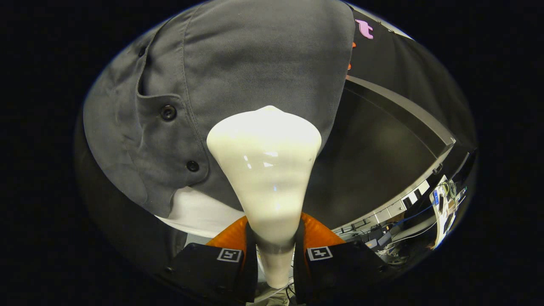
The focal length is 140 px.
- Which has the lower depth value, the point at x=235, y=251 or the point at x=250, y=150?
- The point at x=235, y=251.
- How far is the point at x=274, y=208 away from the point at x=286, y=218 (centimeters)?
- Roughly 1.4 centimeters.
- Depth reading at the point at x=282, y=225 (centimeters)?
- Roughly 9.7 centimeters.
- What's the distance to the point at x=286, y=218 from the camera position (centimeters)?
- Roughly 9.9 centimeters.
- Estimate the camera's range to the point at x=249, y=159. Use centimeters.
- Roughly 10.6 centimeters.
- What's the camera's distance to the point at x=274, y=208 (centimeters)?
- Roughly 10.0 centimeters.
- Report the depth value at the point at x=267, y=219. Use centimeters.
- Roughly 9.8 centimeters.
